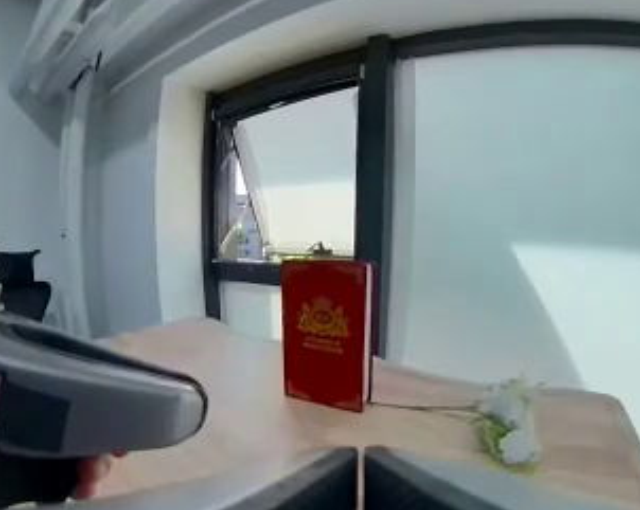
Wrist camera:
estimated depth of the spot at pixel 293,155 (metres): 1.46
distance from the spot at pixel 395,282 to the spot at pixel 236,136 (metres): 1.10
the spot at pixel 126,94 ↔ the spot at pixel 293,155 distance (metres): 1.08
deeper of the spot at pixel 126,94 and the spot at pixel 424,180: spot at pixel 126,94
